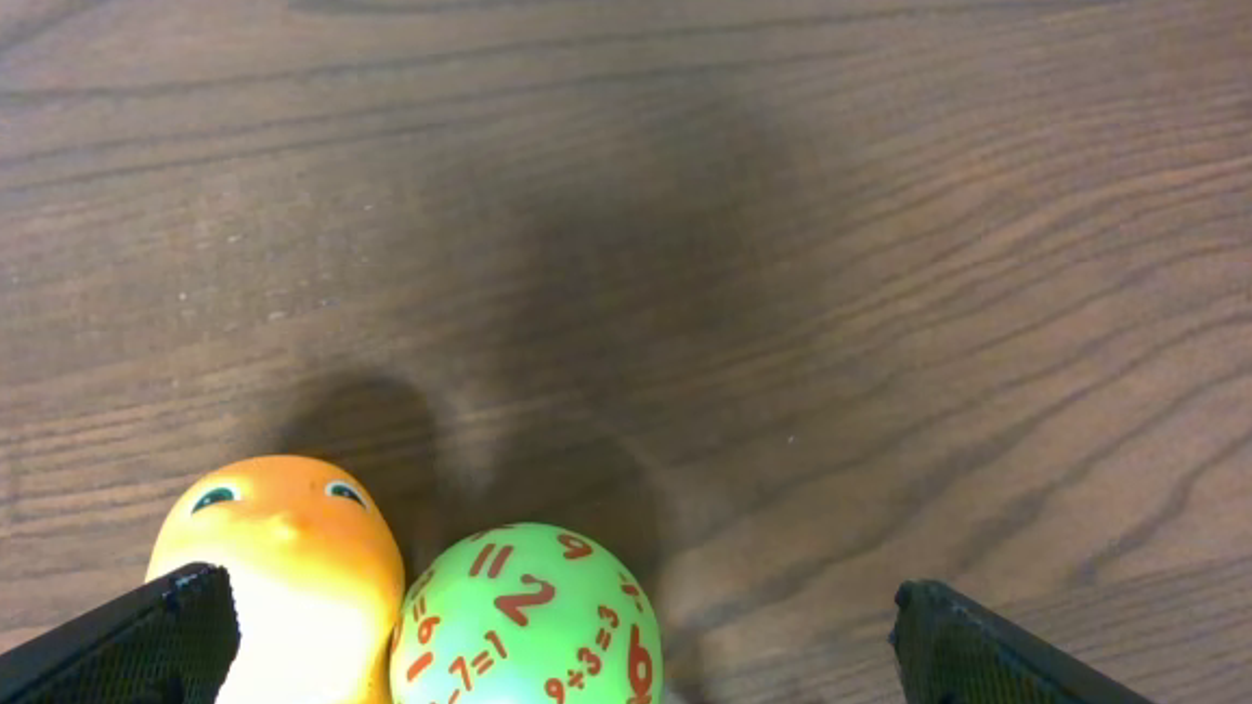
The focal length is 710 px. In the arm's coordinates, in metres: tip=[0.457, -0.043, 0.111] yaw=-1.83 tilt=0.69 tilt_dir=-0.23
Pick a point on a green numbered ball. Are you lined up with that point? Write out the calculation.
Green numbered ball: pixel (529, 633)
Going straight down, the gripper lands at: (565, 604)
Gap right in the picture ≈ -0.007 m
Gap up in the picture ≈ -0.006 m
Picture right, in the arm's axes = (cos(yaw), sin(yaw)) = (cos(-1.83), sin(-1.83)) = (-0.256, -0.967)
Picture up, in the arm's axes = (-sin(yaw), cos(yaw)) = (0.967, -0.256)
Move = gap right * picture right + gap up * picture up = -0.007 * (-0.256, -0.967) + (-0.006) * (0.967, -0.256) = (-0.004, 0.008) m
Target = tip + move = (0.457, -0.043) + (-0.004, 0.008) = (0.453, -0.035) m
Length of the move = sqrt((-0.004)^2 + 0.008^2) = 0.009 m
Lined up (within 0.02 m)? 0.009 < 0.02, so yes
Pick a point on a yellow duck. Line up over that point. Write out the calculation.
Yellow duck: pixel (278, 518)
Going straight down, the gripper lands at: (565, 604)
Gap right in the picture ≈ -0.064 m
Gap up in the picture ≈ 0.018 m
Picture right, in the arm's axes = (cos(yaw), sin(yaw)) = (cos(-1.83), sin(-1.83)) = (-0.256, -0.967)
Picture up, in the arm's axes = (-sin(yaw), cos(yaw)) = (0.967, -0.256)
Move = gap right * picture right + gap up * picture up = -0.064 * (-0.256, -0.967) + 0.018 * (0.967, -0.256) = (0.034, 0.057) m
Target = tip + move = (0.457, -0.043) + (0.034, 0.057) = (0.491, 0.014) m
Length of the move = sqrt(0.034^2 + 0.057^2) = 0.066 m
Already lined up (within 0.02 m)? 0.066 >= 0.02, so no
